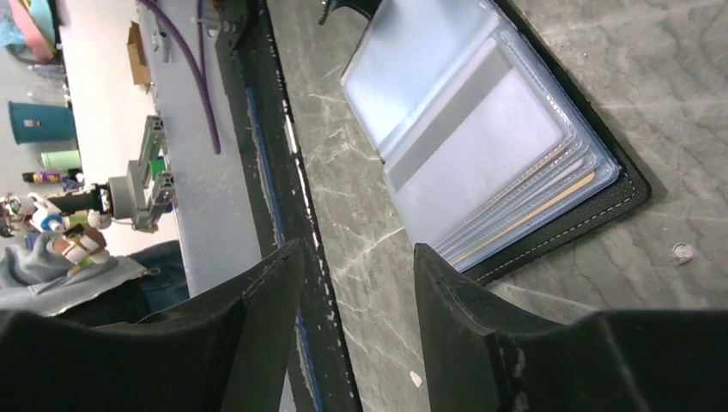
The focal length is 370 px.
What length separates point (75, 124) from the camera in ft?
7.415

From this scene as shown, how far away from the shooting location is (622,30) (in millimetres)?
124

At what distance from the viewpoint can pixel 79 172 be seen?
224.1cm

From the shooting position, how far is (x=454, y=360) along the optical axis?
0.076 m

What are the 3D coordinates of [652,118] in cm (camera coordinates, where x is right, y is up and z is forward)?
(9.2, 2.8, 12.0)

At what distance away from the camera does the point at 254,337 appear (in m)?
0.088

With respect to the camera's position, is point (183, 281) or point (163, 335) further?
point (183, 281)

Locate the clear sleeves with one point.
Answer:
[481, 145]

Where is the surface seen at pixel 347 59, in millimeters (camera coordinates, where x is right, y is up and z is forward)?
(-16, 95, 245)

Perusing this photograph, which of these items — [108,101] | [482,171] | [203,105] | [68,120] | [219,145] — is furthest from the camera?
[108,101]

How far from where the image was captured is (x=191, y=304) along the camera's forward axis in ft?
0.276

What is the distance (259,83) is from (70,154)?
2.549 meters

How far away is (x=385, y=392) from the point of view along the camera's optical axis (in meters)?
0.256

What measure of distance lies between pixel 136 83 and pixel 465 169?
9.652 feet

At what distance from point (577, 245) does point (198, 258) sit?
62.2cm

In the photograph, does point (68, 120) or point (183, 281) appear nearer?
point (183, 281)

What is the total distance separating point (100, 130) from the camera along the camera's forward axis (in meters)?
2.315

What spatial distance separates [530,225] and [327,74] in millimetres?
185
